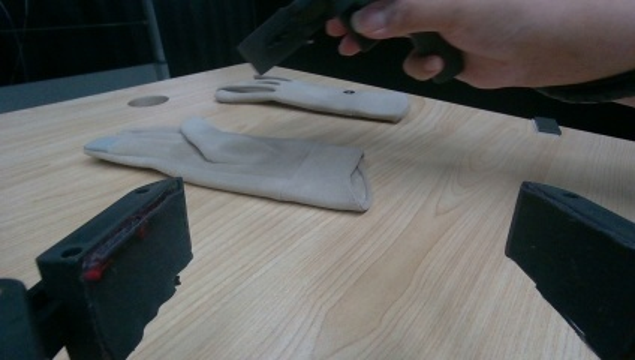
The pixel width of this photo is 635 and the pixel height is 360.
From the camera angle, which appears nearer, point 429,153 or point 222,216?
point 222,216

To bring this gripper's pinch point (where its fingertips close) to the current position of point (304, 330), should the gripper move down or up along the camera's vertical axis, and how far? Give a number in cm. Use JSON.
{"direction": "down", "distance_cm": 6.0}

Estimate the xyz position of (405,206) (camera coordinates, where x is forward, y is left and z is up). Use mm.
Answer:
(228, -61, -18)

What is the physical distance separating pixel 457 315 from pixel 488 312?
16mm

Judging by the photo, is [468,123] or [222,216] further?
[468,123]

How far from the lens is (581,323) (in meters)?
0.071

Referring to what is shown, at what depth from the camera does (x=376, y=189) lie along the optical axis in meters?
0.246

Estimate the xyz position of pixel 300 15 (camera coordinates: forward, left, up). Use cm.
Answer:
(19.7, 1.1, 10.0)

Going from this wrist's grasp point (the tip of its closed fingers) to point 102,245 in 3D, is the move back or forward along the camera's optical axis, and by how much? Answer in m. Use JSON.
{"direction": "back", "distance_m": 0.054}

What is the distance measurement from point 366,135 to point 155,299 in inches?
11.08

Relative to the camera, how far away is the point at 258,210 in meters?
0.223

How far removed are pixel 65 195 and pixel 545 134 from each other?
434mm

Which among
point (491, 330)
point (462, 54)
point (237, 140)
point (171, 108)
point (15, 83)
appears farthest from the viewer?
point (15, 83)

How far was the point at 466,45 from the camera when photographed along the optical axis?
0.665 feet

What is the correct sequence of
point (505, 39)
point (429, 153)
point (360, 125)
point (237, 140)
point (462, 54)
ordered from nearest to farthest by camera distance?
point (505, 39) < point (462, 54) < point (237, 140) < point (429, 153) < point (360, 125)

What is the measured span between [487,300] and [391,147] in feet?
0.569

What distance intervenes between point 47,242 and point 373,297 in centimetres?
19.4

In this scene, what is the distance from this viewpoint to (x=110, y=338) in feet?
0.195

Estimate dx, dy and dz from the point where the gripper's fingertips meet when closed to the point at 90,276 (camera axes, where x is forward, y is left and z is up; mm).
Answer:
(-59, 48, -9)

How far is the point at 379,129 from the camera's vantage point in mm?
344

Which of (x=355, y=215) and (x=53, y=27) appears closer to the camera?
(x=355, y=215)

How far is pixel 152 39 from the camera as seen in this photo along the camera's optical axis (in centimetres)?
125.8

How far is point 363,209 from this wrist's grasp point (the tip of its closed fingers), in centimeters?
10.9

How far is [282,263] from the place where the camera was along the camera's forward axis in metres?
0.181

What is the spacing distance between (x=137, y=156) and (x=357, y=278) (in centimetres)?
21.5

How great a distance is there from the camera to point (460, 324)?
14.8cm

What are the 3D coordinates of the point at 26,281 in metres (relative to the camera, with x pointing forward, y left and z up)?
(0.167, 0.151, -0.052)
